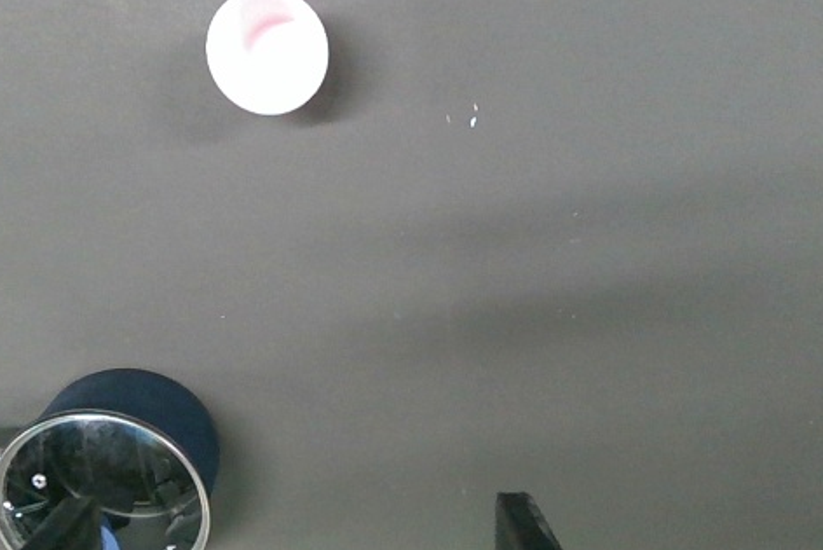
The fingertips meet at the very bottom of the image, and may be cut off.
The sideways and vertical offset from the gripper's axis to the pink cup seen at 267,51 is 43 millimetres left and 195 millimetres up.
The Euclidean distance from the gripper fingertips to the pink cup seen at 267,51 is 377 millimetres.
